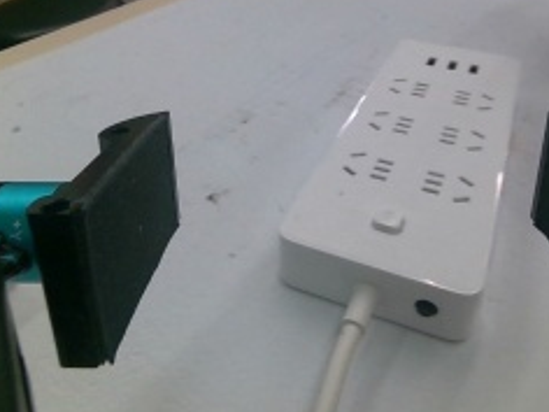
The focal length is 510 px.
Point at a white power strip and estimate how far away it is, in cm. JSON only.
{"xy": [391, 215], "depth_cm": 21.8}
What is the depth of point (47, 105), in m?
0.35
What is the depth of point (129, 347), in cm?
20.3
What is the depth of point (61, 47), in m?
0.43
